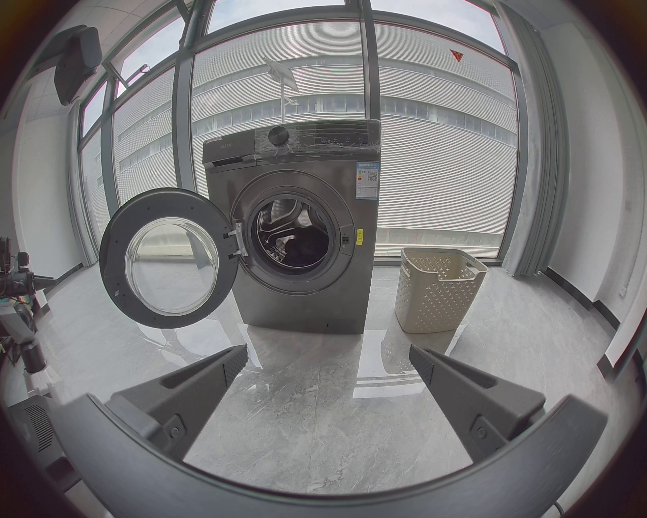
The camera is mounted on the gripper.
Seen from the camera, the point at (430, 173) lies at a depth of 109.5 centimeters.
Seen from the camera, the point at (455, 222) lies at a depth of 124.8 centimeters.
Seen from the camera, the point at (427, 194) lies at a depth of 117.2 centimeters.
Seen from the camera, the point at (395, 362) lies at a depth of 62.4 centimeters.
Seen from the camera, the point at (447, 200) lies at a depth of 117.5 centimeters.
Seen from the camera, the point at (187, 150) lies at a depth of 106.5 centimeters.
